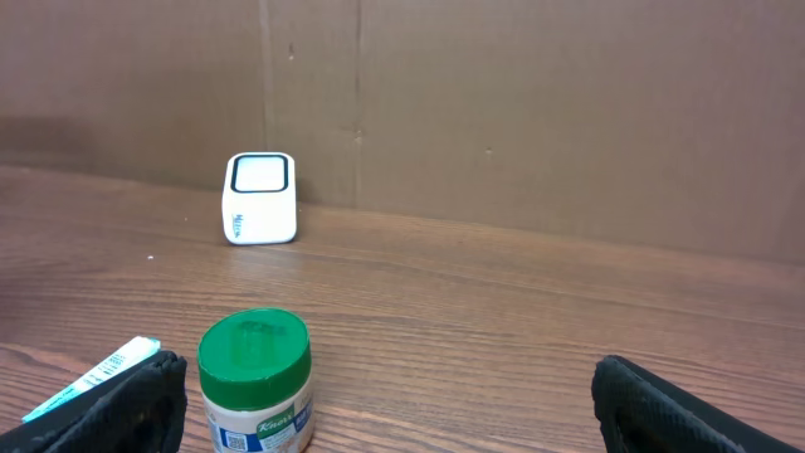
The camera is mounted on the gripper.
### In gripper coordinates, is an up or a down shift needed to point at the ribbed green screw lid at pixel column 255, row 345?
down

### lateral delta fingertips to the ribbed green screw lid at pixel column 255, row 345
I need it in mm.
left 87

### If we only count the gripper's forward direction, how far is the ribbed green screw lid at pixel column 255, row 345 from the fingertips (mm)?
122

